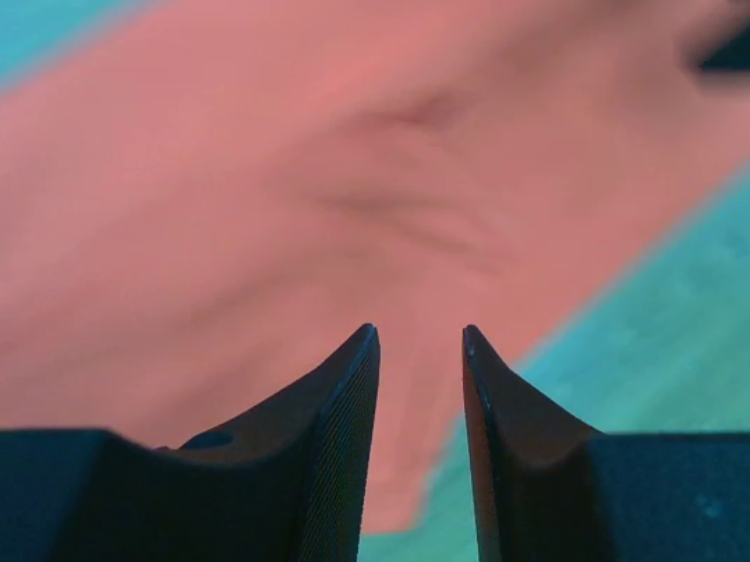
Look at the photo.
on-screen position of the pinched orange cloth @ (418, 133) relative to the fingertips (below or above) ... Above.
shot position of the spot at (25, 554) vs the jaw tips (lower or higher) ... Lower.
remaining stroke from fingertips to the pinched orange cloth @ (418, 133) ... 4.4 in.
